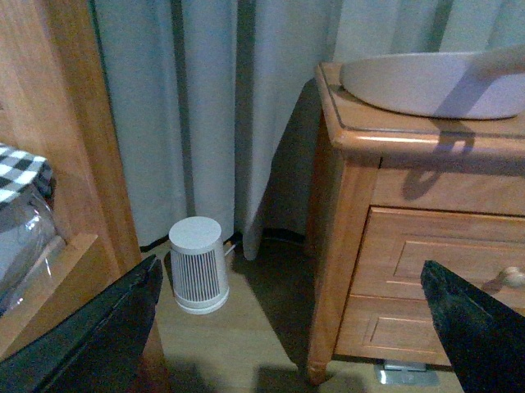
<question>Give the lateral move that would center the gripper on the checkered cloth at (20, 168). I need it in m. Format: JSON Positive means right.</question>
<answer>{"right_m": -0.212}</answer>
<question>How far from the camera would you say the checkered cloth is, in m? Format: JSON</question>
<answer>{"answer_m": 0.273}</answer>
